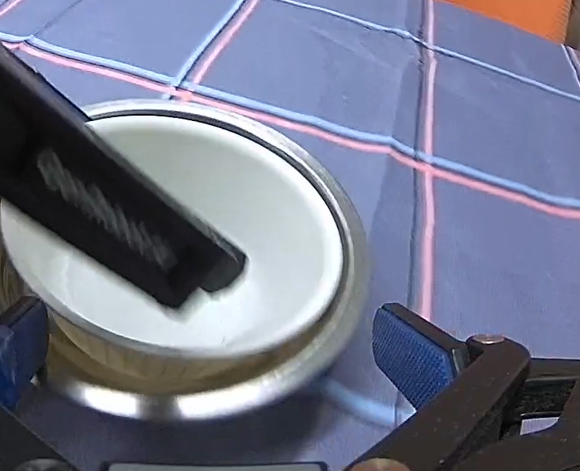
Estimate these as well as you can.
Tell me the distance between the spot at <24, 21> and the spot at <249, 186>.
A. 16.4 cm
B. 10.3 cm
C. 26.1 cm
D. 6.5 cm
C.
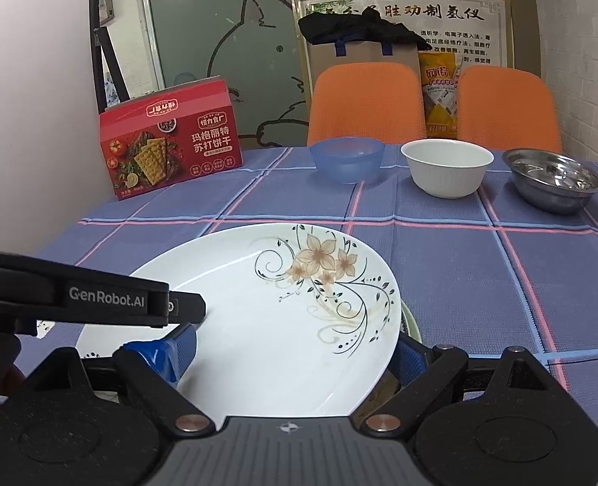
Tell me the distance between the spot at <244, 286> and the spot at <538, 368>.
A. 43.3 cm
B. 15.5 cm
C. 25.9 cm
B.
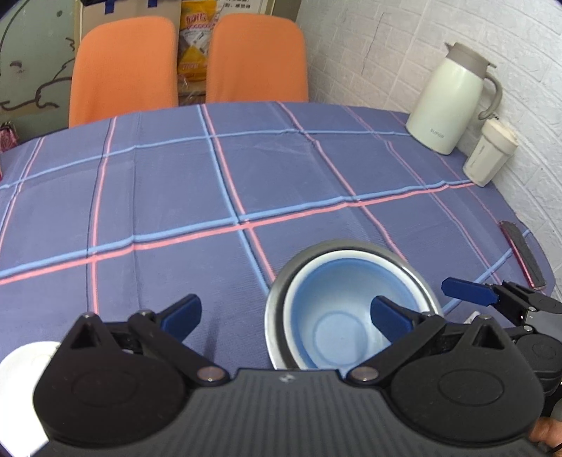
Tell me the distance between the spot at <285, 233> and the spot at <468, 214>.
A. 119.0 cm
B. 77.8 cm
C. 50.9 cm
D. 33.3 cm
D.
